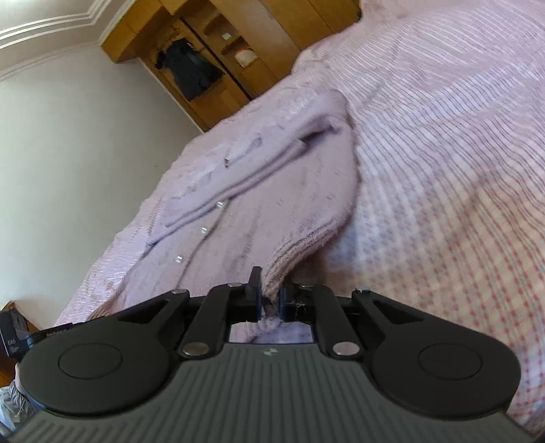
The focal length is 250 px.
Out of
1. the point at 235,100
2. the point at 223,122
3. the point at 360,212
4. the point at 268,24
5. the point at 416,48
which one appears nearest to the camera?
the point at 360,212

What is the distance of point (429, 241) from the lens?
12.9cm

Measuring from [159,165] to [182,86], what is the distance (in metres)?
1.343

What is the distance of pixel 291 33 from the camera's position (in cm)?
232.3

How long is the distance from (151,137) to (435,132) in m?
3.235

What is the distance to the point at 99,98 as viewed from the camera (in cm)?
230.5

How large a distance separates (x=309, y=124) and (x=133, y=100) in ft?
11.043

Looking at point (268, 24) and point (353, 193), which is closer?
point (353, 193)

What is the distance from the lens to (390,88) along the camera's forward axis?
0.339m

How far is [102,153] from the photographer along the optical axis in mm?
2155

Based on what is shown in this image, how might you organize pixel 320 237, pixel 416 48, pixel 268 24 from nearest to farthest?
pixel 320 237, pixel 416 48, pixel 268 24

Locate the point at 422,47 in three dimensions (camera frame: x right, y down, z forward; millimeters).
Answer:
(297, -322, 354)

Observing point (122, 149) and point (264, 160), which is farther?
point (122, 149)

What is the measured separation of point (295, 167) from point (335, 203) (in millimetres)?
138

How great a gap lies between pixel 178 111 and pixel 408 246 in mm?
3995

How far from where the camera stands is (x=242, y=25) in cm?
230.7

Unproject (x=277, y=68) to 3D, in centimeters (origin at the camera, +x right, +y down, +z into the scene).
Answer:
(7.0, -164.2, 259.7)

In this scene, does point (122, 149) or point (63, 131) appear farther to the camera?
point (122, 149)

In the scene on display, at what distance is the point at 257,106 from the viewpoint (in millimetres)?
1257

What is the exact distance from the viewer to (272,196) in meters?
0.312

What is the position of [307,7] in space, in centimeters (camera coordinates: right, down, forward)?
(39.8, -224.5, 211.5)

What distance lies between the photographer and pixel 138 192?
241.0cm

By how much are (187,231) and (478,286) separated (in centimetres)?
41.0
